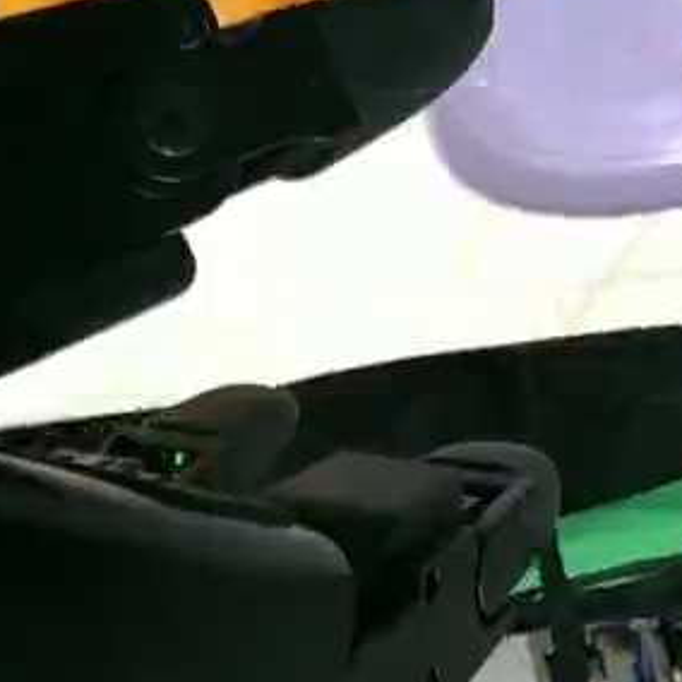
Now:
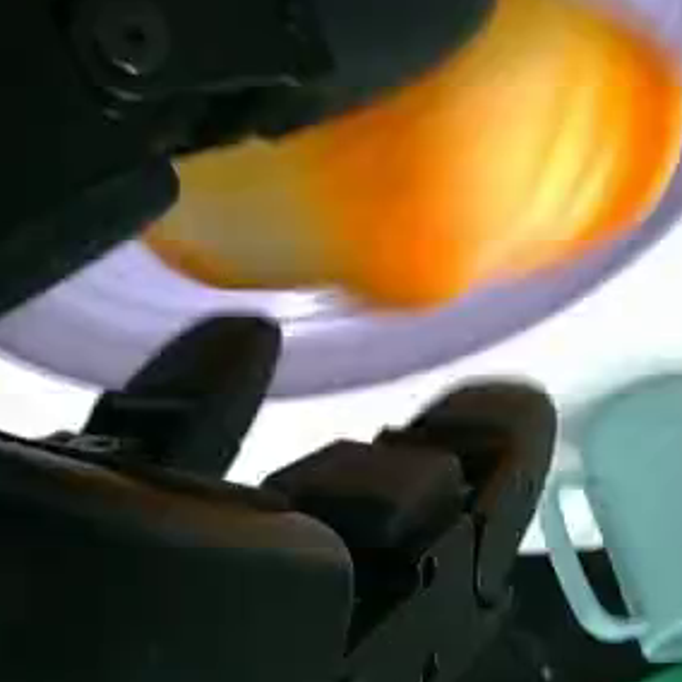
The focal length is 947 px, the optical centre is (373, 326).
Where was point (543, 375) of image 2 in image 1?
out of view
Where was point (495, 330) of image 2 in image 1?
out of view
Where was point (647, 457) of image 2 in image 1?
out of view
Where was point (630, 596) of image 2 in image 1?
out of view
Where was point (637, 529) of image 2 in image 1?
out of view
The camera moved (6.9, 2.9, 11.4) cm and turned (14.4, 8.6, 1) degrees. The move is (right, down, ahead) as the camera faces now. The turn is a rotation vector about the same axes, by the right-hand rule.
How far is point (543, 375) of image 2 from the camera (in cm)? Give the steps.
Same point in image 1: out of view, so can't triangulate
Depth ≈ 35.8 cm
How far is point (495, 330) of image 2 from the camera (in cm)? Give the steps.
Same point in image 1: out of view, so can't triangulate
Depth ≈ 27.2 cm
